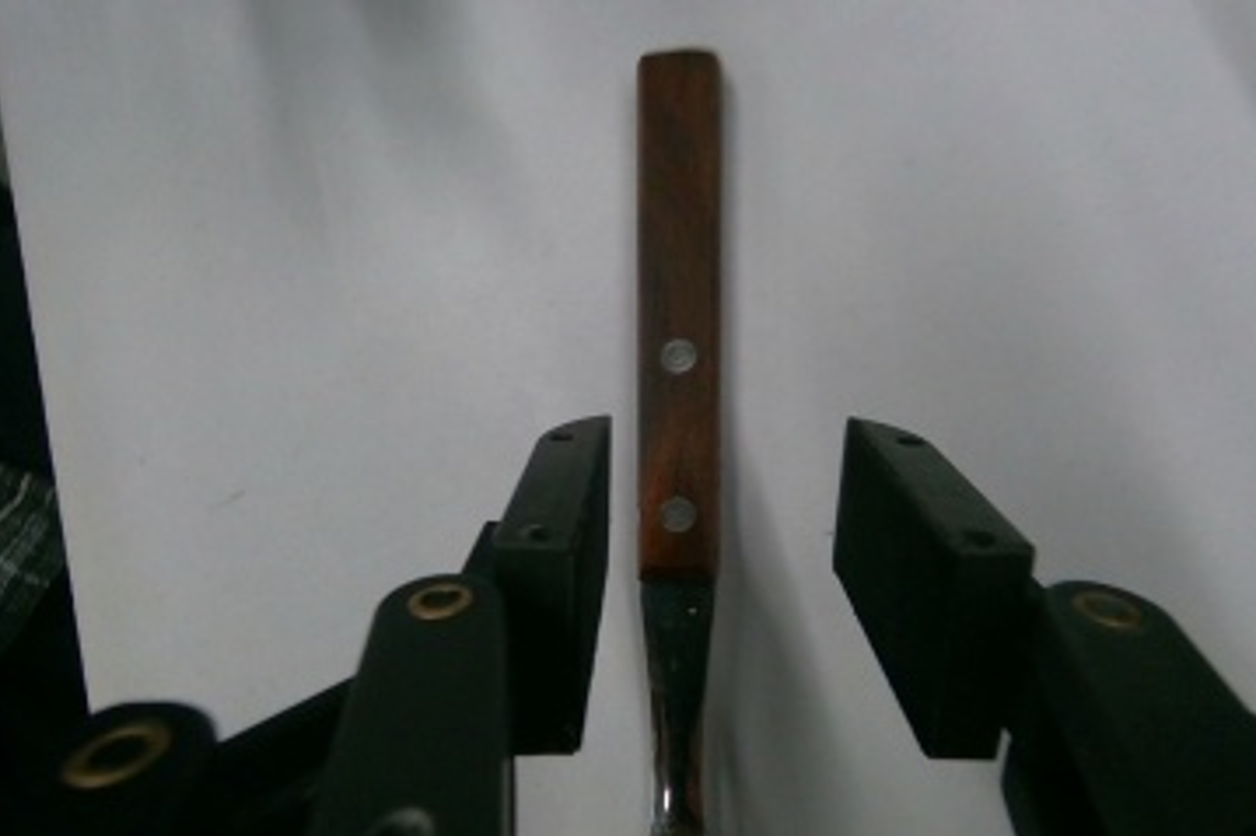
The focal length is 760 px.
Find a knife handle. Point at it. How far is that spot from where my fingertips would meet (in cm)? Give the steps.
Where the fingertips would meet: at (710, 464), depth ≈ 11.2 cm
Knife handle: at (680, 75), depth ≈ 14.8 cm
Ahead = object depth − fingertip depth = 14.8 − 11.2 = 3.6 cm
Right of the fingertips ≈ -0.3 cm
Down from the fingertips ≈ -7.4 cm
Distance = √(ahead² + right² + down²) = √(3.6² + (-0.3)² + (-7.4)²) = 8.2 cm
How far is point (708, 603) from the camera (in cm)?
12.7
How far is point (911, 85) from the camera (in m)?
0.152
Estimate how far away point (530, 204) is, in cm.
15.0
